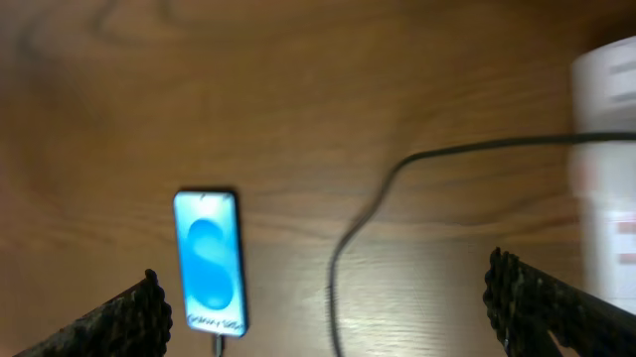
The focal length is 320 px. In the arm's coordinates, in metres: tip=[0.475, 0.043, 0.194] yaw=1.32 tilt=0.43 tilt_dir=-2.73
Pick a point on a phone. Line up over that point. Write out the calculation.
Phone: at (206, 208)
Where the gripper would land: (378, 196)
Offset right in the picture ≈ -0.173 m
Offset up in the picture ≈ -0.019 m
Picture right, in the arm's axes = (cos(yaw), sin(yaw)) = (cos(1.32), sin(1.32)) = (0.248, 0.969)
Picture up, in the arm's axes = (-sin(yaw), cos(yaw)) = (-0.969, 0.248)
Move = offset right × picture right + offset up × picture up = -0.173 × (0.248, 0.969) + (-0.019) × (-0.969, 0.248) = (-0.024, -0.172) m
Goal = tip + move = (0.475, 0.043) + (-0.024, -0.172) = (0.451, -0.129) m
Distance to move = √((-0.024)² + (-0.172)²) = 0.174 m
Lined up already (within 0.02 m)? 0.174 ≥ 0.02, so no
